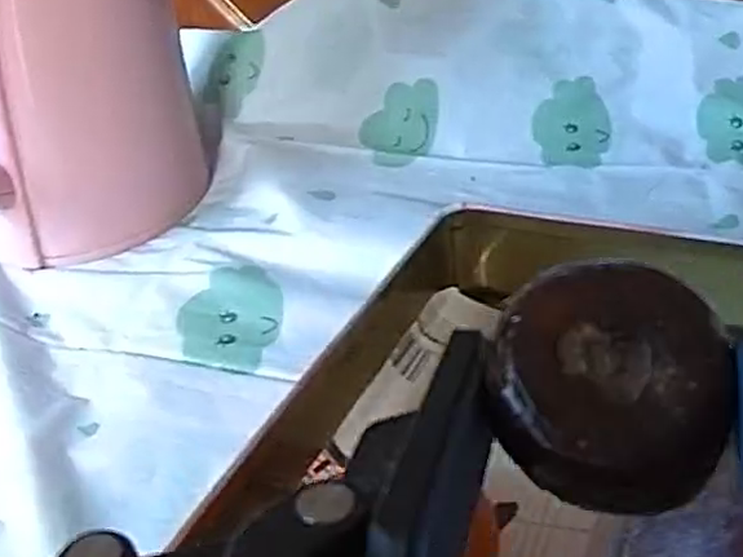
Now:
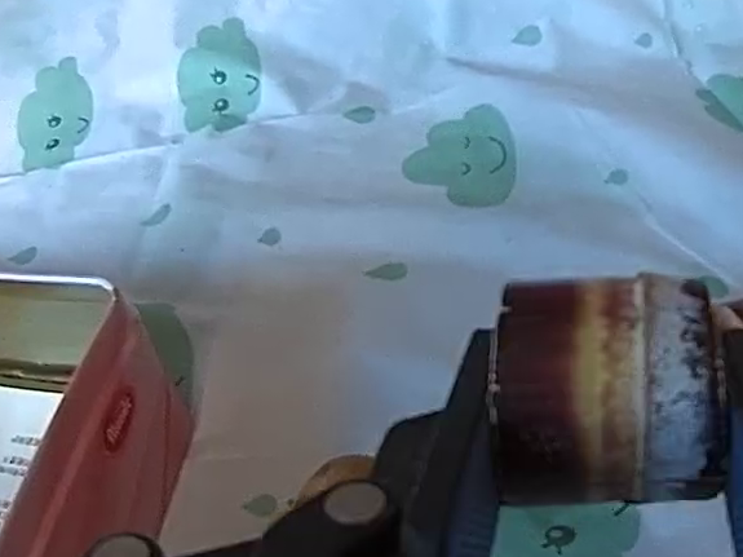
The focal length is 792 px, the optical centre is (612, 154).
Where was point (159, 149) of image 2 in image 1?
[690, 170]
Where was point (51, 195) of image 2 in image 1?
[593, 190]
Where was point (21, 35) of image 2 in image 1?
[532, 46]
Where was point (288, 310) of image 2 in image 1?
out of view
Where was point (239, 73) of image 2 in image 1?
out of view
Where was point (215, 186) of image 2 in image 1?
out of view
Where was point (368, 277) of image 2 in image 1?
out of view
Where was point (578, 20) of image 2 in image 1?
out of view
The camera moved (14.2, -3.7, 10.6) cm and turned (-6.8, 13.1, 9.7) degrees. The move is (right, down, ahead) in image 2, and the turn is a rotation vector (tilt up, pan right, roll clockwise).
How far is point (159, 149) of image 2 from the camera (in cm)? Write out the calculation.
In image 1: (690, 170)
Lens distortion: too large to triangulate
Depth ≈ 30.6 cm
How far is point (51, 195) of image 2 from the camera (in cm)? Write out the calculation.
In image 1: (593, 190)
Lens distortion: too large to triangulate
Depth ≈ 27.9 cm
